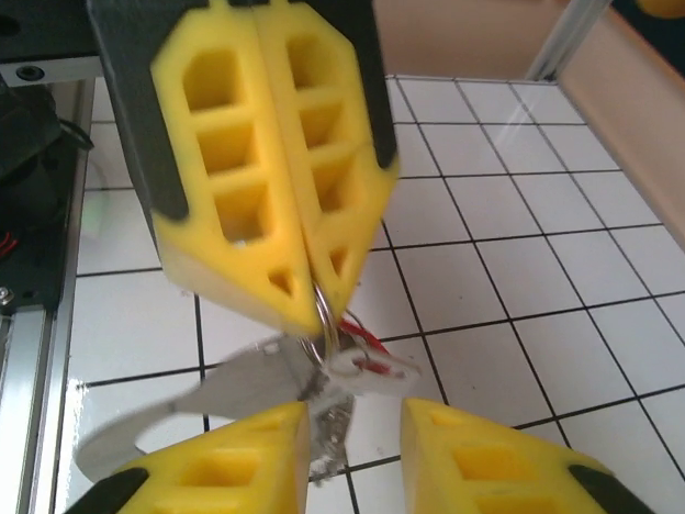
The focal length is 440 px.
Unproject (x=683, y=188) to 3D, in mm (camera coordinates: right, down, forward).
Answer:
(474, -95, 595)

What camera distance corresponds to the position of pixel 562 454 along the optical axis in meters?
0.07

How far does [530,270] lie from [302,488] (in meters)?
0.46

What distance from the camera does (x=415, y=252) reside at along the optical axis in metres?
0.47

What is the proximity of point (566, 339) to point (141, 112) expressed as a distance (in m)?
0.47

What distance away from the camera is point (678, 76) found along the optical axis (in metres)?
0.59

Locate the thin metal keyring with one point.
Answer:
[323, 308]

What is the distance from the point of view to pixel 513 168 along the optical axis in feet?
1.91

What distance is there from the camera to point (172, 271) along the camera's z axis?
9.0 cm

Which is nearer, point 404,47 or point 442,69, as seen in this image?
point 404,47

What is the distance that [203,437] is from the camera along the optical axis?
0.07 m

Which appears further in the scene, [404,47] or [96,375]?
[404,47]

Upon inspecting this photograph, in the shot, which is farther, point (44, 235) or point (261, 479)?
point (44, 235)

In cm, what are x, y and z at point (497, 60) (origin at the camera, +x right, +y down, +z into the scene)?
(27.1, -34.1, 75.3)

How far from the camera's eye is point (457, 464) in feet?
0.22

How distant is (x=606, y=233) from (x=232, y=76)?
0.59 m

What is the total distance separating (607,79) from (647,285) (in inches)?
14.80

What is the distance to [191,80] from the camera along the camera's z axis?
7.6 cm
